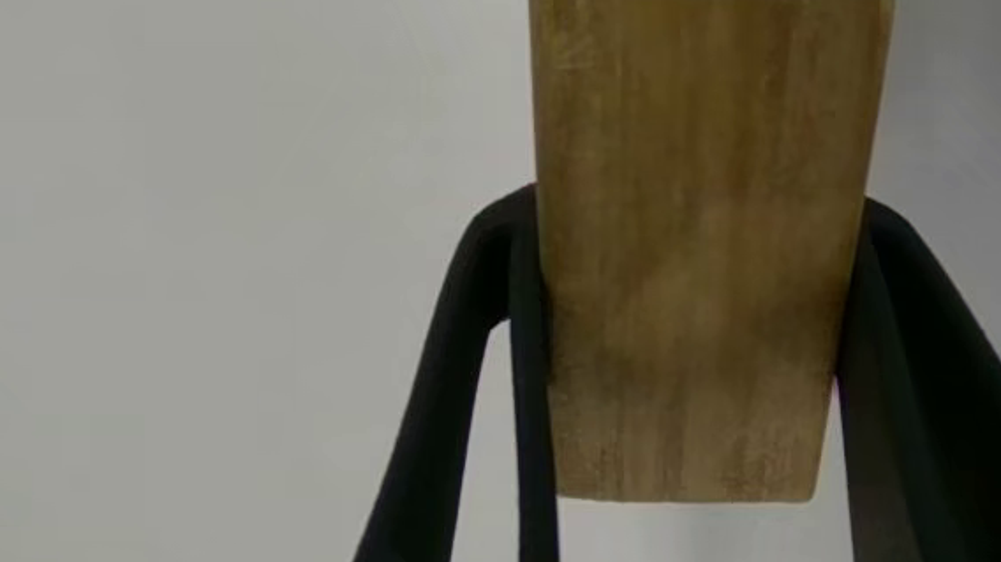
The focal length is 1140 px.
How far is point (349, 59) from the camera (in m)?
0.177
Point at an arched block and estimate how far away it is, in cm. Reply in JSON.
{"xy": [712, 173], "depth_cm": 9.9}
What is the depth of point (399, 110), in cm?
18.1
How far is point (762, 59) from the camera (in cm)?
9.3
